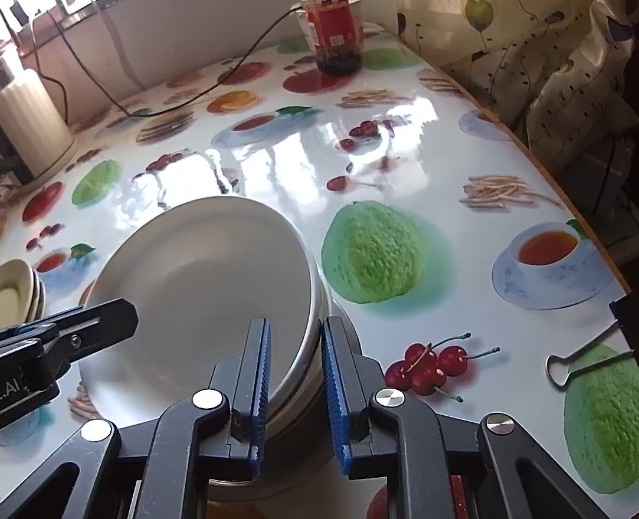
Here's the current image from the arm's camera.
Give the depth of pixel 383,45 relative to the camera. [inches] Maybe 19.3in.
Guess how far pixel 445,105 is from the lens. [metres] Around 0.342m.
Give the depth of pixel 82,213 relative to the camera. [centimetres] Looks like 36.7cm.
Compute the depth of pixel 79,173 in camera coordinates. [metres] Roughly 0.439m from the viewpoint.
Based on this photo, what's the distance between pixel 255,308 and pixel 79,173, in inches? 18.0in or so.
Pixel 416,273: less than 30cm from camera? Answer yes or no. yes
